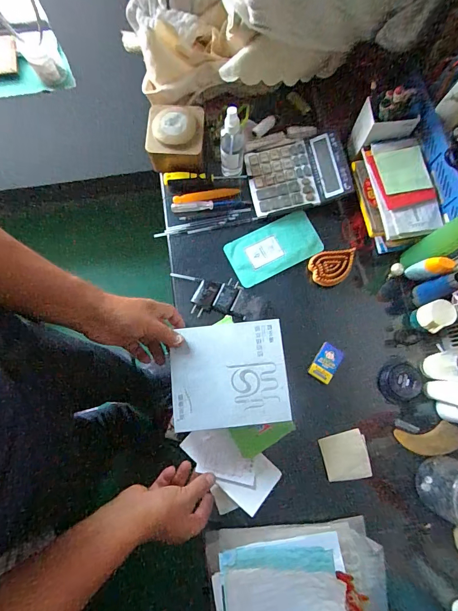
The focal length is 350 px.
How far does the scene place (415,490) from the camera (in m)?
0.54

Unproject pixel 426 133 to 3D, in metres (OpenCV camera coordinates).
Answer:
(0.323, -0.281, 0.574)

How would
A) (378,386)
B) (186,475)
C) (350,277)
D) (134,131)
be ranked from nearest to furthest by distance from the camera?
(186,475) → (378,386) → (350,277) → (134,131)

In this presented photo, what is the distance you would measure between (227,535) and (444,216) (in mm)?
600

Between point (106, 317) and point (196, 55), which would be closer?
point (106, 317)

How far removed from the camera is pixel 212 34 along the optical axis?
23.37 inches

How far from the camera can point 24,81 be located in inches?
40.01

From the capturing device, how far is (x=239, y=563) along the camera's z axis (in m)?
0.47

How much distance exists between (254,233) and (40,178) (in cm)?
97.0

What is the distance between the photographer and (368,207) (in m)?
0.60

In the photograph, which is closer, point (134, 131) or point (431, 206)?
point (431, 206)

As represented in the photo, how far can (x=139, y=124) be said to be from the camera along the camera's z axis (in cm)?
110.3

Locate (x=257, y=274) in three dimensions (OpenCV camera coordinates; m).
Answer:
(0.051, -0.055, 0.624)

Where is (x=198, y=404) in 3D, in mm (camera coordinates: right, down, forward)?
(-43, 140, 496)

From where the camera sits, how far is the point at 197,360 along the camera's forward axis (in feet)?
1.67

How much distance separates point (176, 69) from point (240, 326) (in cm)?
46.9

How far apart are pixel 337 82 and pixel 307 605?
2.672ft

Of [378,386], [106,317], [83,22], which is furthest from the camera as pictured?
[83,22]

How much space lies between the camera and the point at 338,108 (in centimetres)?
65.1

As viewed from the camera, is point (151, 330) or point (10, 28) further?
point (10, 28)

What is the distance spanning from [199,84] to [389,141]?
1.150 feet

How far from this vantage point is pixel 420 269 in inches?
21.74

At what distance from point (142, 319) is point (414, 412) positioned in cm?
45.2
